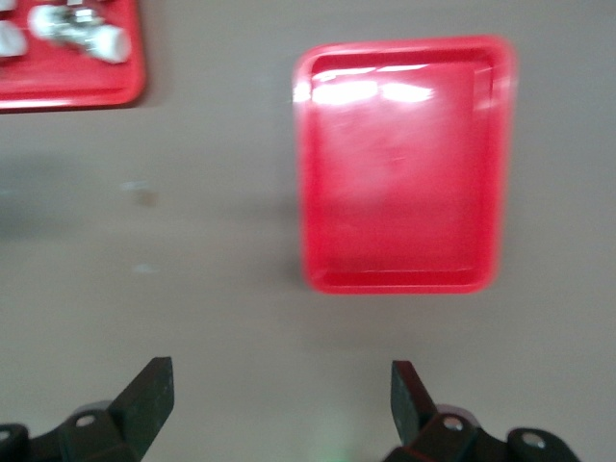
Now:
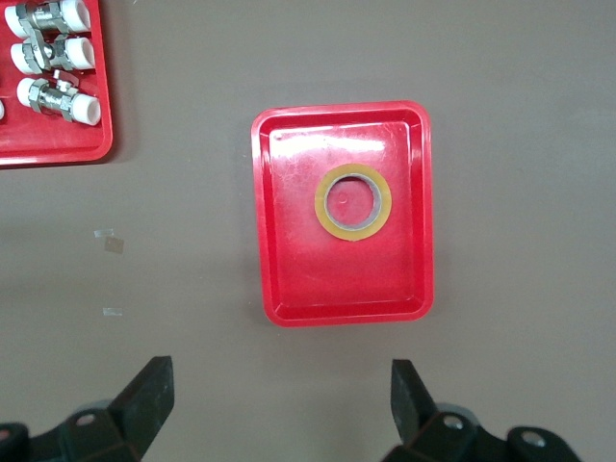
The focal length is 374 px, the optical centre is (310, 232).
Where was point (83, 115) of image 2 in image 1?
[108, 50]
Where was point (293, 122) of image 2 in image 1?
[347, 62]
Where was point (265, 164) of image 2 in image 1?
[312, 111]
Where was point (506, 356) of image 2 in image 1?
[570, 337]
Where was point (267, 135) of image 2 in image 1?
[316, 76]
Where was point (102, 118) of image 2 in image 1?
[130, 55]
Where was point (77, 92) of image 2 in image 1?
[102, 23]
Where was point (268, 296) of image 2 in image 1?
[310, 261]
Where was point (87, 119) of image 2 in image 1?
[113, 56]
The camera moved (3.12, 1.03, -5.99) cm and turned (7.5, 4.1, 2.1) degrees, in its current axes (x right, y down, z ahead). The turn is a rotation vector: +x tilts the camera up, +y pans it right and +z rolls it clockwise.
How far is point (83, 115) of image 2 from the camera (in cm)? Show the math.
In image 1: (108, 50)
Lens distortion: small
Without the rotation = (108, 50) rotated by (-7.5, -4.1, -2.1) degrees = (78, 109)
Parallax in y = 109 - 115 = -6 px, too small to triangulate
Estimated depth ≈ 53.3 cm
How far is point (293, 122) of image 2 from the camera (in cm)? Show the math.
In image 1: (347, 62)
Lens distortion: small
Without the rotation = (347, 62) rotated by (-7.5, -4.1, -2.1) degrees = (314, 118)
Parallax in x = 314 - 293 = 21 px
Pixels from centre = 314 - 310 = 4 px
Depth = (focal length × move right - pixels from centre × move ahead) / parallax = (374 × 3.12 - 4 × (-5.99)) / 21 = (1166.88 - (-23.96)) / 21 = 1190.84 / 21 = 56.7 cm
